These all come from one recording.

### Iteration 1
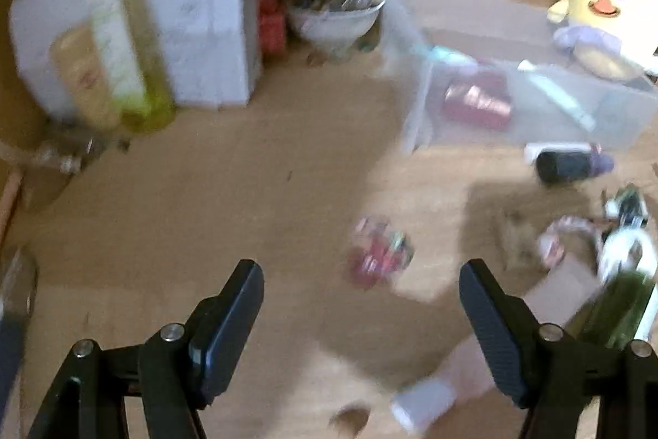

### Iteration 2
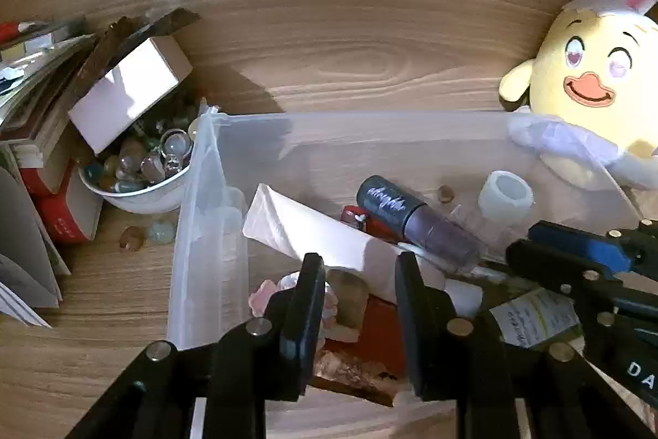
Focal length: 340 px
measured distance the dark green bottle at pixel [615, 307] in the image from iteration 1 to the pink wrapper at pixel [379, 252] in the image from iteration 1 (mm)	139
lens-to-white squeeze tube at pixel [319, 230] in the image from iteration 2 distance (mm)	185
